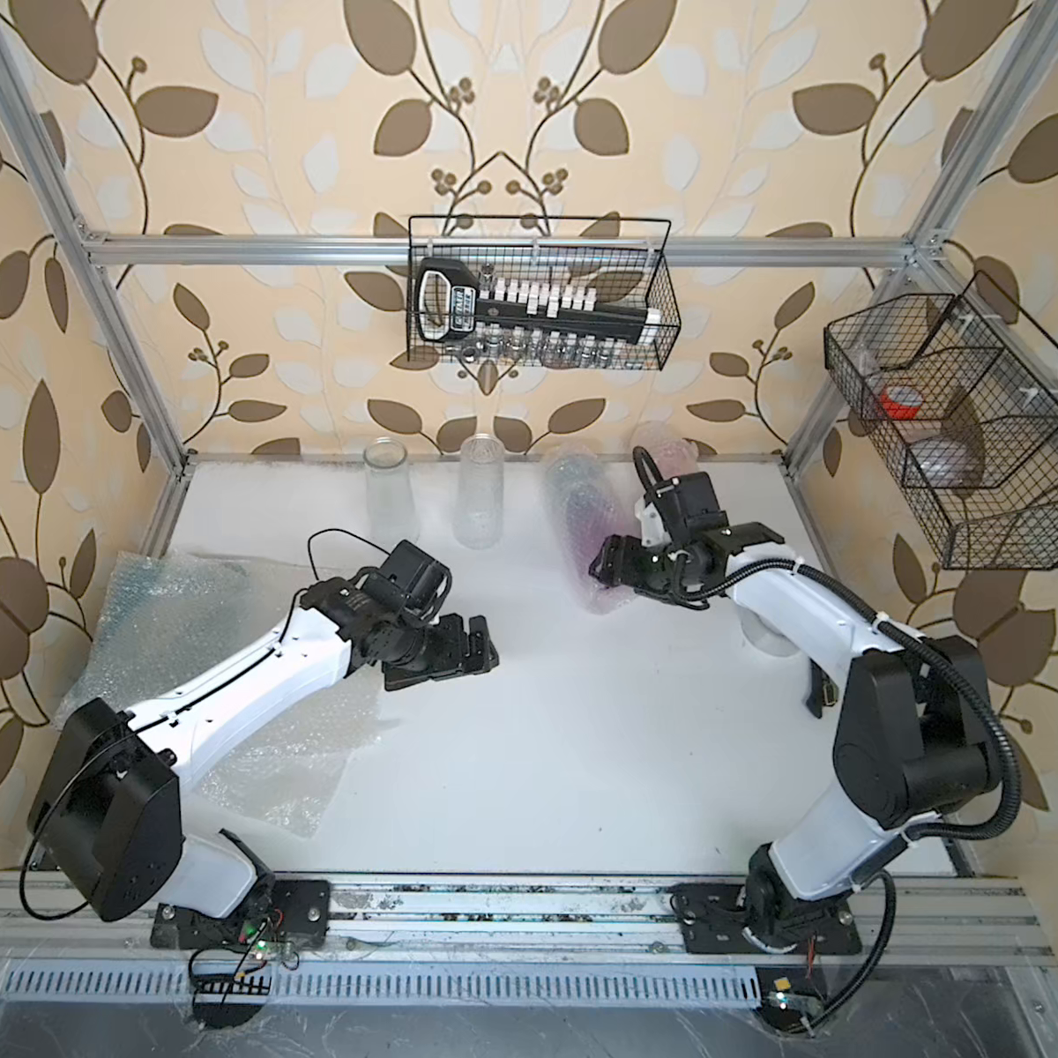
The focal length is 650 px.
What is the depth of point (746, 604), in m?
0.64
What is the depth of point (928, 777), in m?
0.47
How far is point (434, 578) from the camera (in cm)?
66.4
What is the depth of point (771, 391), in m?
1.15
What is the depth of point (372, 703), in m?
0.92
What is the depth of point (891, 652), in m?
0.49
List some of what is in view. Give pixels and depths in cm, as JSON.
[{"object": "black side wire basket", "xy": [968, 407], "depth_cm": 81.6}]
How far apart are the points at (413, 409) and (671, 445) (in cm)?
45.8
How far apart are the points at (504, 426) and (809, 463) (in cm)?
58.6
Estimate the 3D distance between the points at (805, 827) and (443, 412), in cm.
83.2
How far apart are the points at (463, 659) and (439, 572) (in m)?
0.11
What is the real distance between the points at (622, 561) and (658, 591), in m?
0.06
